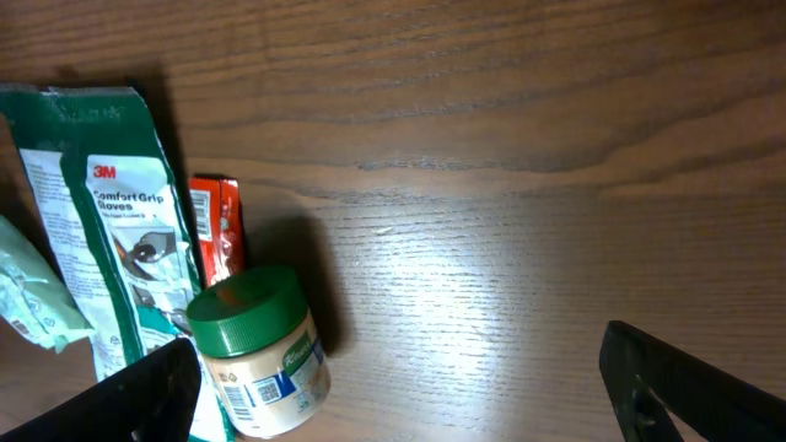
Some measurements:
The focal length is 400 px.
[request] Would you be wrong to say the jar is in neither the centre nor the left of the picture?
[reply] Yes
[request] Picture a shutter sliding down over the image from the top. Which gets covered first: the package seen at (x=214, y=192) or the pale green pouch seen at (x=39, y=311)?
[reply] The package
[request] If this photo were printed on thin paper and viewed from the front, which side would the package be on, left or right?
[reply] Left
[request] Pushing it toward the image centre, which direction does the jar go: right or left?
[reply] Right
[request] Counting objects from the left edge of the photo, would the pale green pouch be counted before the package?
[reply] Yes
[request] If the gripper moved a little to the right in this view, would it get closer to the pale green pouch?
[reply] No
